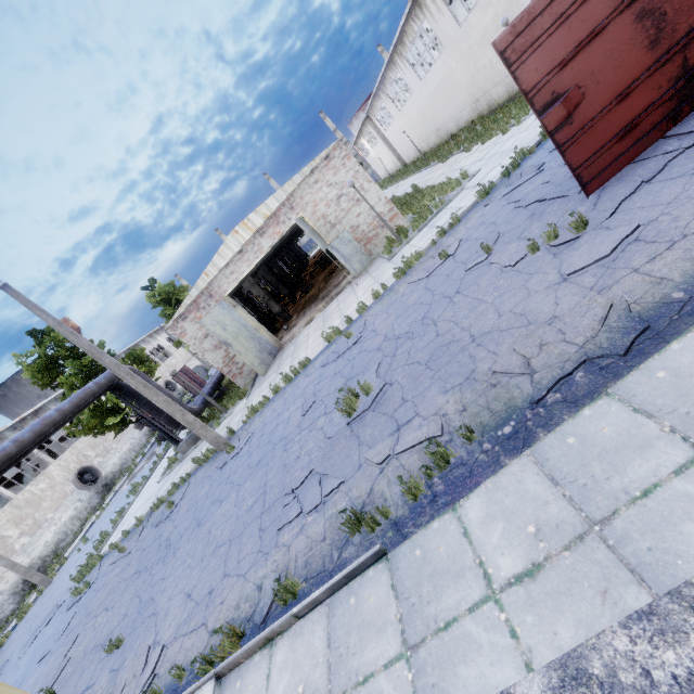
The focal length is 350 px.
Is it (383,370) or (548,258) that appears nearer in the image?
(548,258)

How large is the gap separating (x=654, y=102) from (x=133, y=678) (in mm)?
13477

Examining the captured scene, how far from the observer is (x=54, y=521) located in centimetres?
2723

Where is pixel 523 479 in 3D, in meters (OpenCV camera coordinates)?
(1.79, 1.35, 3.52)

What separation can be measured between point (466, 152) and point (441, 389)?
18817 mm

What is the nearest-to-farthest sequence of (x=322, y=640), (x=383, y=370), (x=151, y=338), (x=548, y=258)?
(x=322, y=640) < (x=548, y=258) < (x=383, y=370) < (x=151, y=338)

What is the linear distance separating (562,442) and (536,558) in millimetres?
1142

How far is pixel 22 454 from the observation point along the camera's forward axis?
38.1 ft

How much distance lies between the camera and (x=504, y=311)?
230 inches

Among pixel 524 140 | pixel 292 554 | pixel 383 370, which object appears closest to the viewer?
pixel 292 554

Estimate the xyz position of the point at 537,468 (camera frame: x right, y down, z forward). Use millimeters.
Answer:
(1912, 1226, 3486)

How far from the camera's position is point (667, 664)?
2012 millimetres

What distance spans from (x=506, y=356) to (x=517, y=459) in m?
1.68

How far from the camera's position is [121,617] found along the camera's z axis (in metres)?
8.80

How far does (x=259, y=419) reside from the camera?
40.6ft

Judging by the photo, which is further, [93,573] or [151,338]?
[151,338]

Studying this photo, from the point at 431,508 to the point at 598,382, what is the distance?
2303 millimetres

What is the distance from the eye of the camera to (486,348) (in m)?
5.50

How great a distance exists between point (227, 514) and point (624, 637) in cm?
813

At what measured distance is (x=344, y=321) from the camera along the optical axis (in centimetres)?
1230

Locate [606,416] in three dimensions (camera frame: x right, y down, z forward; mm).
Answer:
(2501, 674, 3342)

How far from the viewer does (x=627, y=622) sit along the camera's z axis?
2.28 meters
